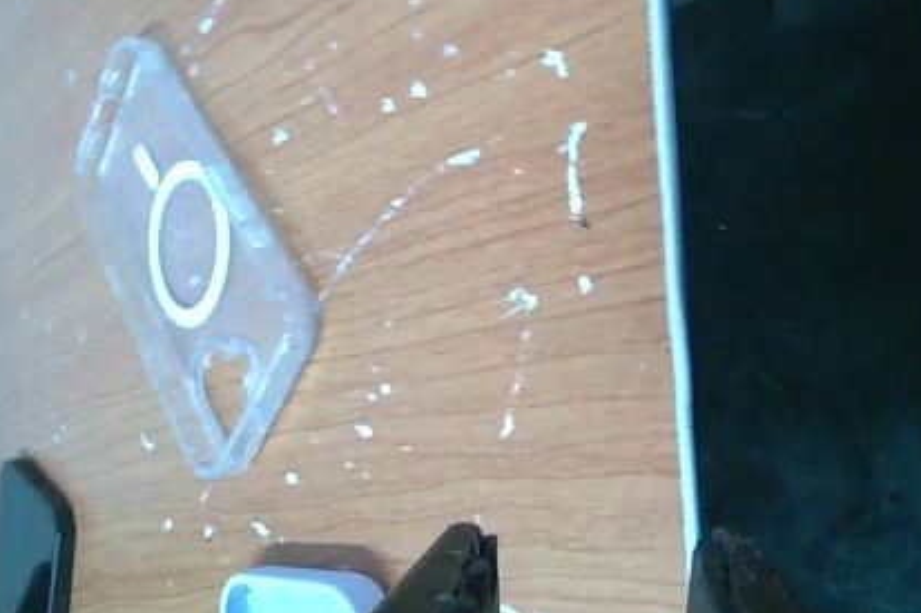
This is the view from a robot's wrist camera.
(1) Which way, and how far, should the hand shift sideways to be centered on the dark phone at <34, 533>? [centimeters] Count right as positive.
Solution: -24.5
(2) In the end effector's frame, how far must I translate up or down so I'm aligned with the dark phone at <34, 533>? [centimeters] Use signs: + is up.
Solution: -20.8
